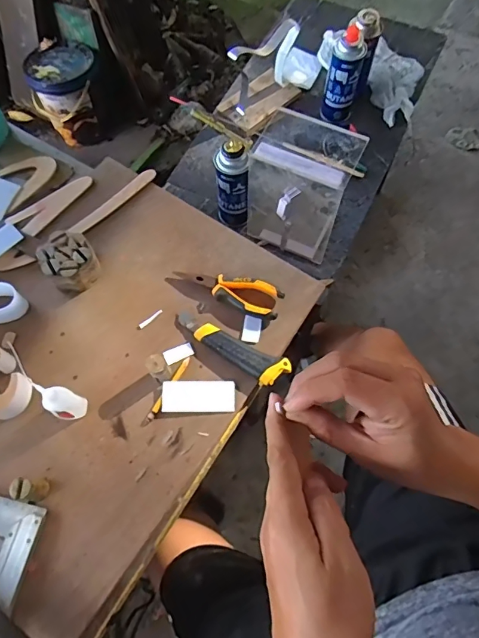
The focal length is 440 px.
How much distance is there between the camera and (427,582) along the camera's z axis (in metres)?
0.450

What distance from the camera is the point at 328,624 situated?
246mm

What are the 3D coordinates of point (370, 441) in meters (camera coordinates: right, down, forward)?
(0.093, 0.087, 0.315)

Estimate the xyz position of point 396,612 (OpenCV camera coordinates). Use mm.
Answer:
(153, 288, 435)

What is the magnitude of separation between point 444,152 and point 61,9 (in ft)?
4.461

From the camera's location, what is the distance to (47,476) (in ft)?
1.802

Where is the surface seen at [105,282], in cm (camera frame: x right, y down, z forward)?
(-19.5, -5.3, 64.6)

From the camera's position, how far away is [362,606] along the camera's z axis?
0.253m

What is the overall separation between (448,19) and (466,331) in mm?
1546

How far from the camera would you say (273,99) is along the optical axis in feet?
3.266

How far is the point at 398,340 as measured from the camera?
2.286 ft

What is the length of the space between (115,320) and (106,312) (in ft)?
0.063

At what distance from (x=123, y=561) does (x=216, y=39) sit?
5.786 feet

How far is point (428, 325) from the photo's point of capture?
143.4 cm

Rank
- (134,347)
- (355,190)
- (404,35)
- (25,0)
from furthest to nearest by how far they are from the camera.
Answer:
(25,0) > (404,35) > (355,190) > (134,347)

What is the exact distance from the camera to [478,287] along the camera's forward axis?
1.466 metres

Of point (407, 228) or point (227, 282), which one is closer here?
point (227, 282)

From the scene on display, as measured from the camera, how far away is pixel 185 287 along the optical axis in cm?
63.6

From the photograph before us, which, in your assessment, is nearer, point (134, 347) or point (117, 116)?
point (134, 347)

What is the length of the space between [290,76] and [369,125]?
213 millimetres

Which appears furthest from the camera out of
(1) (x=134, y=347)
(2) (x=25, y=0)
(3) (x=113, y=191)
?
(2) (x=25, y=0)

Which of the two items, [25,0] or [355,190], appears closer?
[355,190]

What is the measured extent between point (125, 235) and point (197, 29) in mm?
1433
